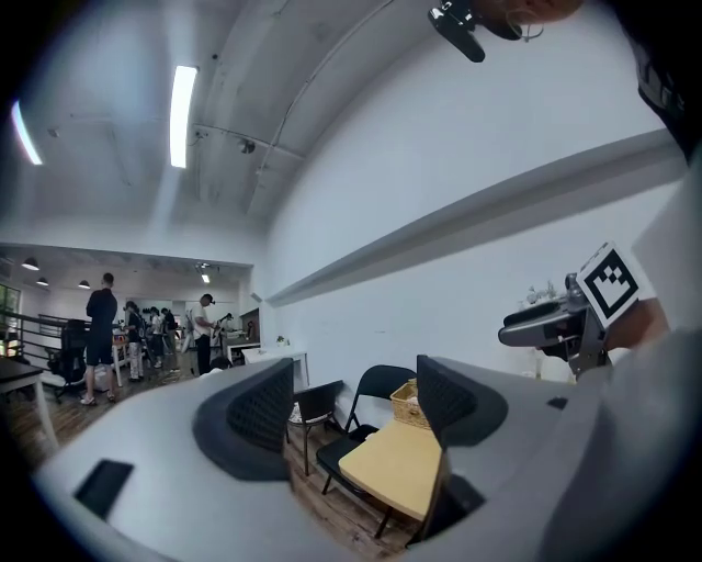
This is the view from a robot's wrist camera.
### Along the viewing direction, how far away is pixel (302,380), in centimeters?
About 161.1 centimeters

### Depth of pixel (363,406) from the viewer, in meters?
About 1.013 meters

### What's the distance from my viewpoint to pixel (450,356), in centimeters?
About 66.7 centimeters

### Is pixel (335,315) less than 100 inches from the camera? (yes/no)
Yes

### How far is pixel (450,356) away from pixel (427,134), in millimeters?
About 1088 millimeters

